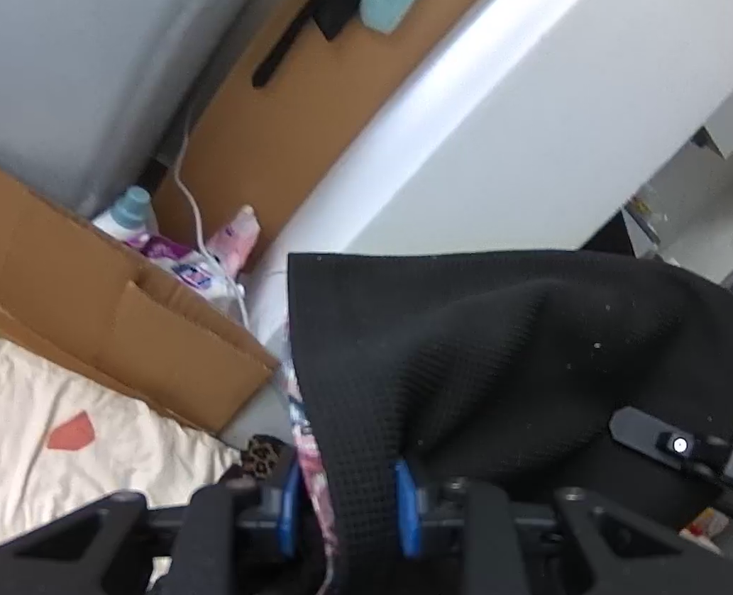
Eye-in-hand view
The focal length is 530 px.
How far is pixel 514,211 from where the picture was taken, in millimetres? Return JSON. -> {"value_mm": 618}
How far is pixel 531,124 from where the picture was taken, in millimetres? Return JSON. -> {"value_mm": 556}
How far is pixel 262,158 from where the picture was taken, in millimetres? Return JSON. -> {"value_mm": 878}
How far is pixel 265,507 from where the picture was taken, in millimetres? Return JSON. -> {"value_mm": 96}
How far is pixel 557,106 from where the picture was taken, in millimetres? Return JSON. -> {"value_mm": 542}
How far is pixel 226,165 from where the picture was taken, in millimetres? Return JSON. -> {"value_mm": 885}
